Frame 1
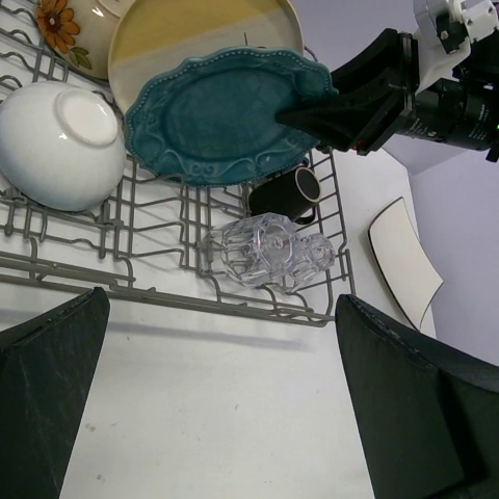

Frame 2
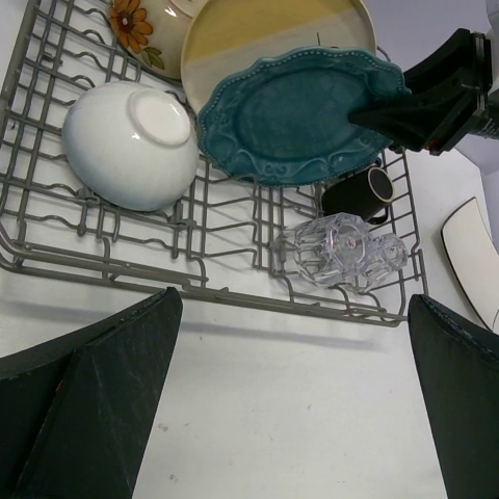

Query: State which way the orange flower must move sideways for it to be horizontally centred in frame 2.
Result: right
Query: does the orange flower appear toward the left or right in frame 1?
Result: left
